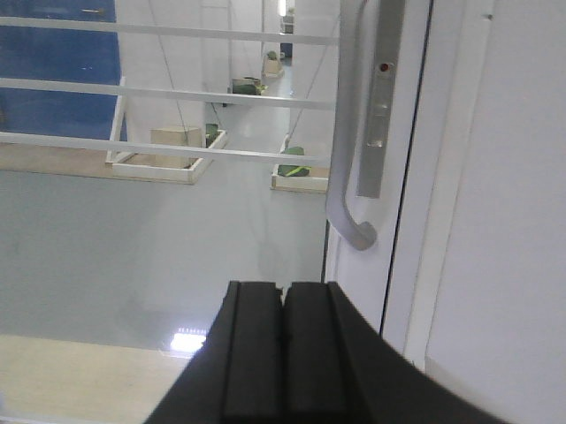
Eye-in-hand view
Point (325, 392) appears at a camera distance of 7.7 cm.
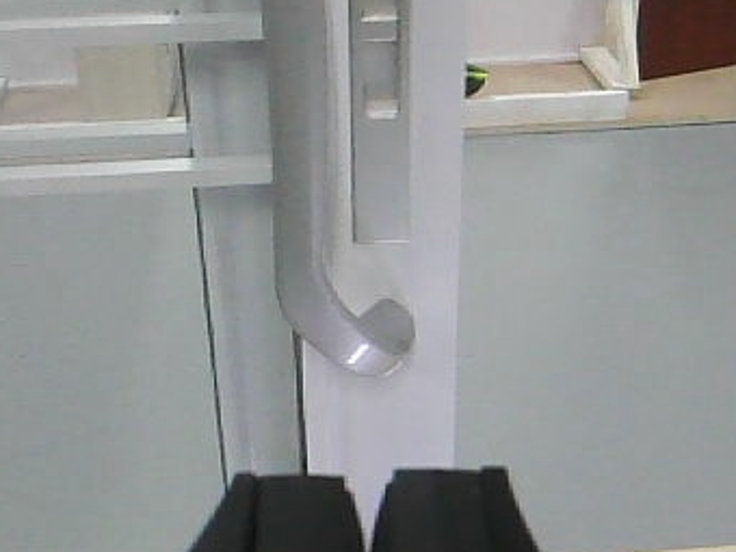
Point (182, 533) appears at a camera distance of 60.3 cm.
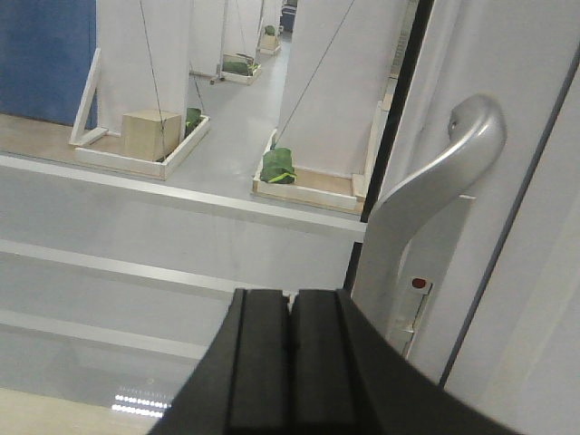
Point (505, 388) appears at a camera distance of 32.7 cm.
